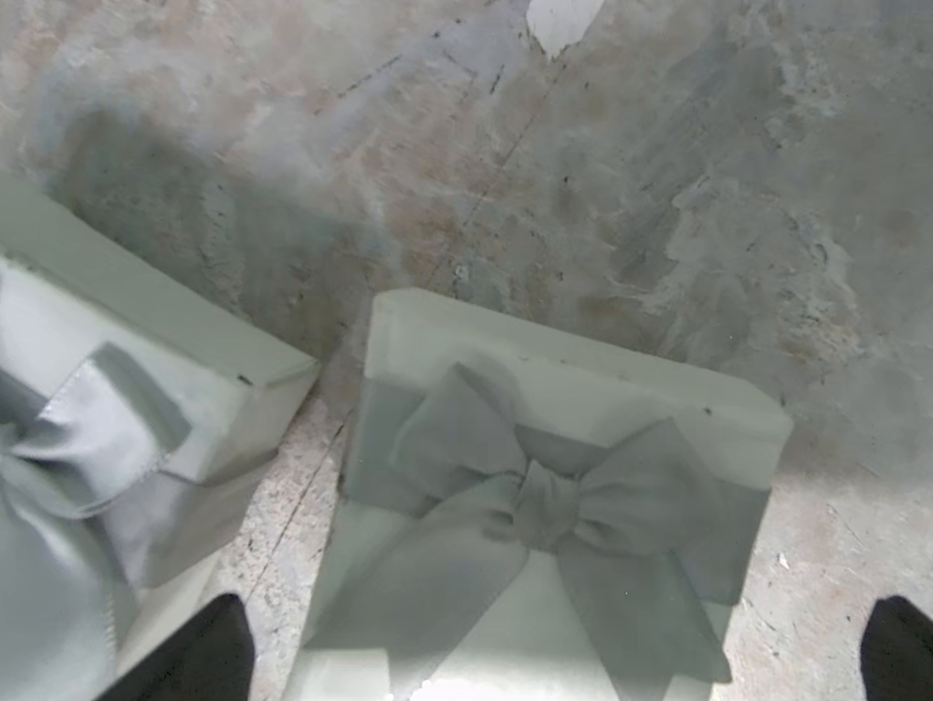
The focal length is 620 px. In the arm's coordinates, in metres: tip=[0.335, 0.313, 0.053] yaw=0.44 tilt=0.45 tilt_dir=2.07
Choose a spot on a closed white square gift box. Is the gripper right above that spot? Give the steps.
Closed white square gift box: pixel (540, 547)
Spot straight below the gripper: (555, 602)
Offset right in the picture ≈ -0.002 m
Offset up in the picture ≈ 0.009 m
Picture right, in the arm's axes = (cos(yaw), sin(yaw)) = (cos(0.44), sin(0.44)) = (0.905, 0.426)
Picture up, in the arm's axes = (-sin(yaw), cos(yaw)) = (-0.426, 0.905)
Move = offset right × picture right + offset up × picture up = -0.002 × (0.905, 0.426) + 0.009 × (-0.426, 0.905) = (-0.006, 0.007) m
New position = tip + move = (0.335, 0.313) + (-0.006, 0.007) = (0.329, 0.320) m
Length of the move = √((-0.006)² + 0.007²) = 0.009 m
Lined up (within 0.02 m)? 0.009 < 0.02, so yes
